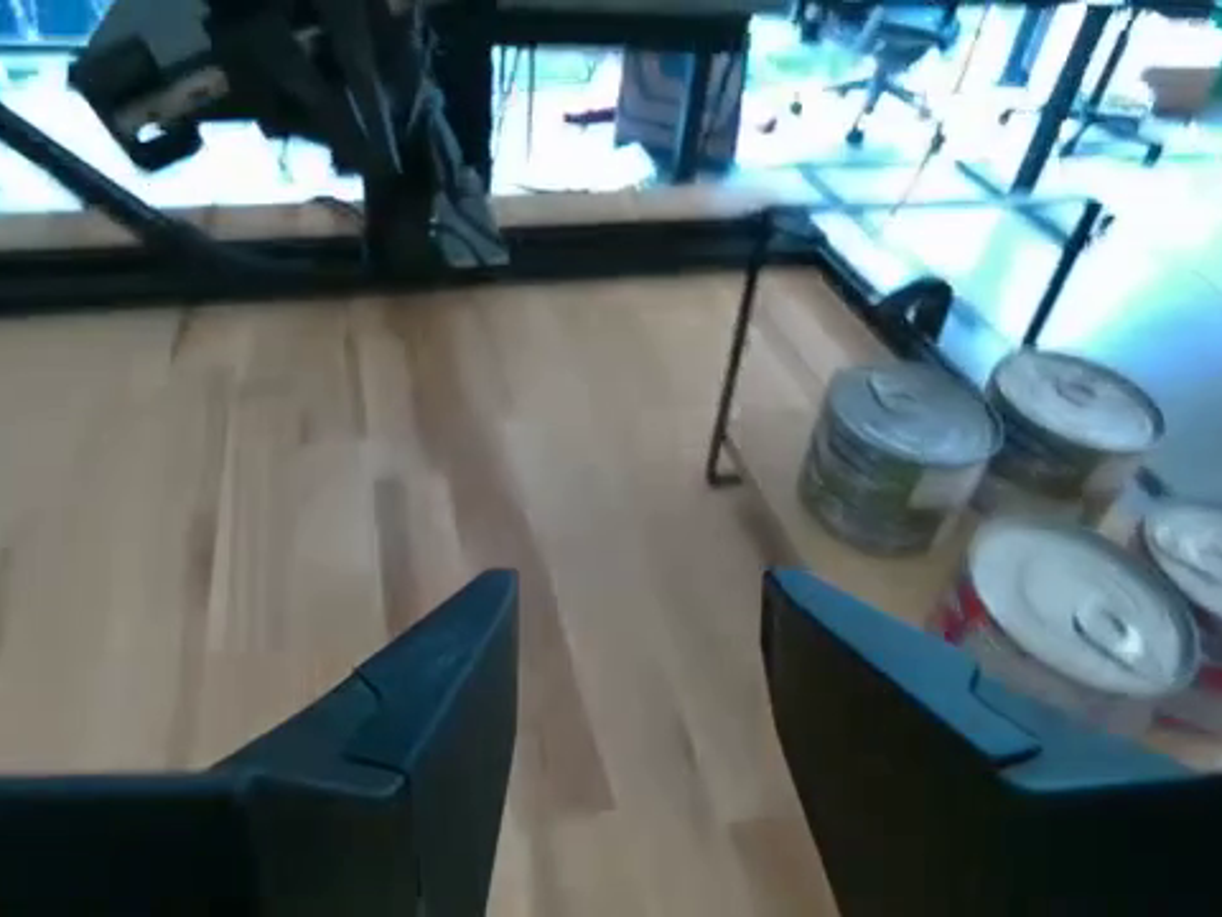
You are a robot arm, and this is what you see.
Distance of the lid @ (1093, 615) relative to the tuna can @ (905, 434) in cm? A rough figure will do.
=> 11 centimeters
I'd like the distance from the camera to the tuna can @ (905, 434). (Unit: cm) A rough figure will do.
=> 39 centimeters
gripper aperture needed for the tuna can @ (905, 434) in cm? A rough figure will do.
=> 8 centimeters
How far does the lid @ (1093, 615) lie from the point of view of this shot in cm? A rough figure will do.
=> 32 centimeters
